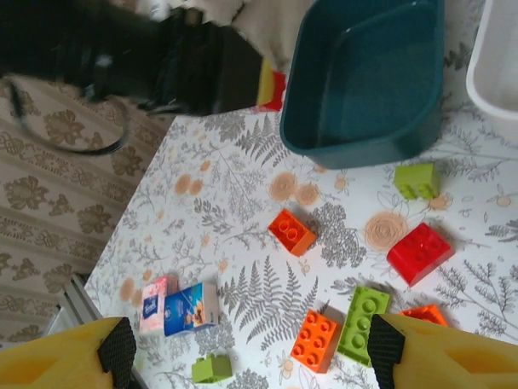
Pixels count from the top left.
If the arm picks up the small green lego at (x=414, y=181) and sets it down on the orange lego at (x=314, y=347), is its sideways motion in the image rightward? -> no
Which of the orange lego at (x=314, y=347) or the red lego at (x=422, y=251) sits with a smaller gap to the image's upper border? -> the red lego
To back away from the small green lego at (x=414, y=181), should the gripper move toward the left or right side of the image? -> left
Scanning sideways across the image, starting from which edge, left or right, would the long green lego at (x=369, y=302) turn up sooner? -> right
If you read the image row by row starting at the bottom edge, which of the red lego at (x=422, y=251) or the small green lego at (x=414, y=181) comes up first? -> the red lego
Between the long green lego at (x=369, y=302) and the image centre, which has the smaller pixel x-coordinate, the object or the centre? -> the centre
